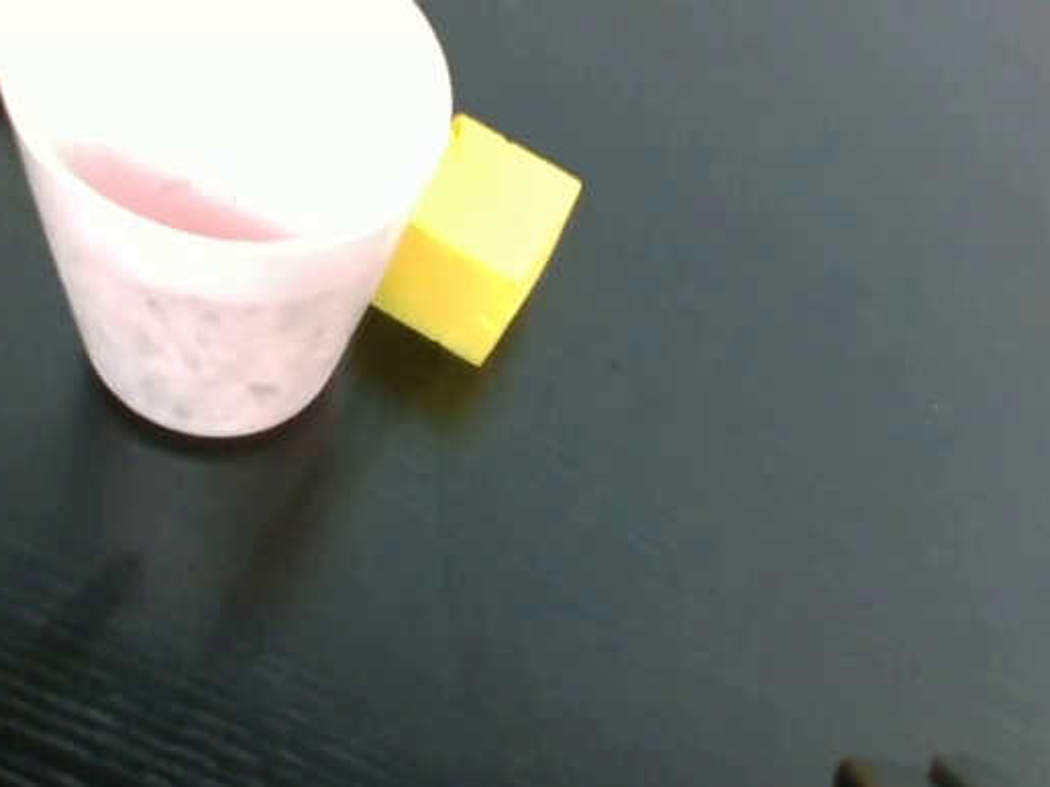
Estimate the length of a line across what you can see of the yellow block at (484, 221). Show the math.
Physical span ≈ 5.3 cm
Endpoints: (426, 337), (521, 148)
Span in the image = sqrt((521 - 426)^2 + (337 - 148)^2) = 212 px
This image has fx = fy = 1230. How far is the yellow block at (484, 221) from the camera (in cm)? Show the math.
Depth = focal length * physical span / span in the image = 1230 * 5.3 / 212 = 30.8 cm
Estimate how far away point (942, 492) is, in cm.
33.7
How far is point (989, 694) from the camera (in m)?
0.314
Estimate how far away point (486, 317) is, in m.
0.307
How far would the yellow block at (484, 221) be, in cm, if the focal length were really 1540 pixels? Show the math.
Depth = focal length * physical span / span in the image = 1540 * 5.3 / 212 = 38.5 cm
